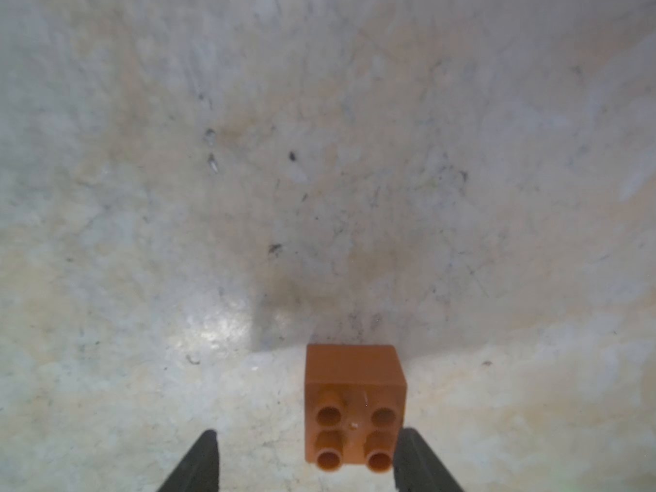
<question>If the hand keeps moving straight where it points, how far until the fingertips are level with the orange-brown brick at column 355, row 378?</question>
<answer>9 mm</answer>
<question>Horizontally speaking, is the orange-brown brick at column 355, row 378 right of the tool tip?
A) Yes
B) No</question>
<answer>A)</answer>
